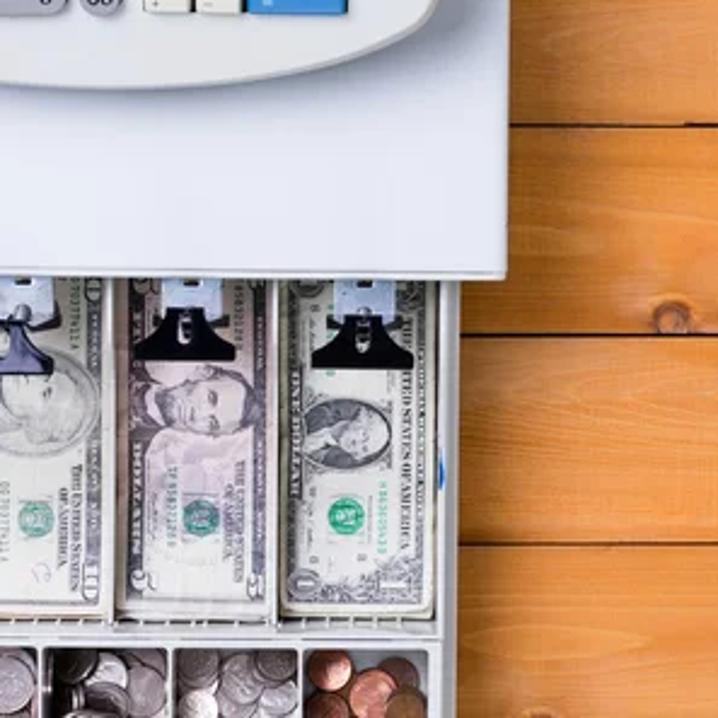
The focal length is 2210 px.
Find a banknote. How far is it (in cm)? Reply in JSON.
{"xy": [356, 465], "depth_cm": 98.0}
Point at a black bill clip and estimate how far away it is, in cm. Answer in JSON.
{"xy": [10, 329], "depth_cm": 92.6}
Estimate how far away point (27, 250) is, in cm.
88.5
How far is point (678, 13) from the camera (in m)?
1.039
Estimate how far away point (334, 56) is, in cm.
86.6
